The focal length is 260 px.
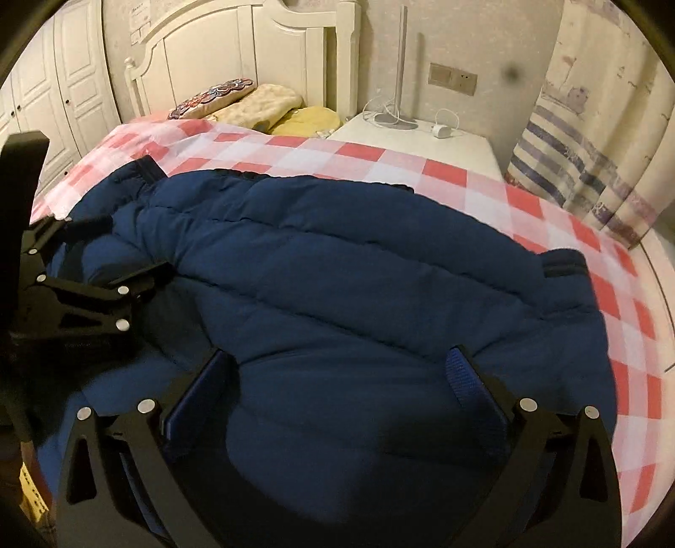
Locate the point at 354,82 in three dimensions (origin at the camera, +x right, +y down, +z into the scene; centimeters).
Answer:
(5.7, -74.0, 77.7)

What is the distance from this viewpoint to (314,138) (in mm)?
342

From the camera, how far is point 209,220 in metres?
0.16

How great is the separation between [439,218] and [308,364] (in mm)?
106

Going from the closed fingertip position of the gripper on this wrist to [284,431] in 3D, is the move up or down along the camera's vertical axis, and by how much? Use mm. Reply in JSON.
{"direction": "down", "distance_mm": 22}

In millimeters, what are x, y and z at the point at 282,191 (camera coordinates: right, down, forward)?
(-36, -56, 158)

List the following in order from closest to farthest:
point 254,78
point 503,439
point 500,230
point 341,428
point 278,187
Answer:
point 503,439 < point 341,428 < point 278,187 < point 500,230 < point 254,78

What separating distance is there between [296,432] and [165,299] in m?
0.11

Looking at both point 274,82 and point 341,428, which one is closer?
point 341,428

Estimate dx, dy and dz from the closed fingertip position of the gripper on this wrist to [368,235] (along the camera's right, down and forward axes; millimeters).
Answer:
(14, -60, 8)

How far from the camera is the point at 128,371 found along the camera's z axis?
9.0 cm

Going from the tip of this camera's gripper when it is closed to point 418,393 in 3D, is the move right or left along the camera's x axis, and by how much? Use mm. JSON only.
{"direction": "right", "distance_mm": 31}

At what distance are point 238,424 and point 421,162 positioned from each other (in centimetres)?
33.6

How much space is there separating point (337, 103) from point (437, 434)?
107.2 centimetres

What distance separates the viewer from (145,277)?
130 millimetres

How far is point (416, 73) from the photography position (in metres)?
0.70

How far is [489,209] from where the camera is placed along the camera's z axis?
9.79 inches

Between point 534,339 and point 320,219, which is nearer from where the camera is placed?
point 534,339

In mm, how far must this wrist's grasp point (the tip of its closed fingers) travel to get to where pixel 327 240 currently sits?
59

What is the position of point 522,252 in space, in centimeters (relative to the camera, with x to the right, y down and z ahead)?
(11.0, -1.6, 12.8)

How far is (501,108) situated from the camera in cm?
66.9

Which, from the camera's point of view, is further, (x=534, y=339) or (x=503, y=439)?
(x=534, y=339)

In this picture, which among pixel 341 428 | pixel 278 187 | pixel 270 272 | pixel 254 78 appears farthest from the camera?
pixel 254 78

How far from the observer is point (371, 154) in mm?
312

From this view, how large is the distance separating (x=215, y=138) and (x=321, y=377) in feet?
1.44

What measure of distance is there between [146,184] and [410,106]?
3.100ft

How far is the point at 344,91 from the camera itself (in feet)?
2.64
